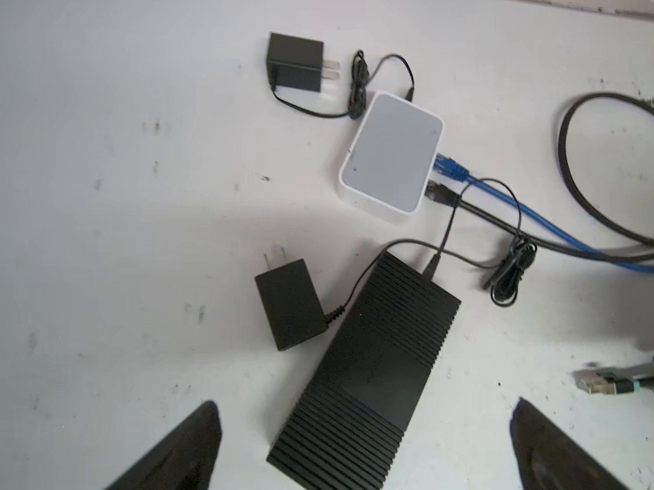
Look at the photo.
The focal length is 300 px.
Q: Someone told to hand over the left one of the power adapter and the black switch, as seen in this photo, gives the power adapter. Was that wrong?
A: no
Q: If the image were rotated 180 degrees, which side of the black switch would the power adapter be on, right or left?
A: right
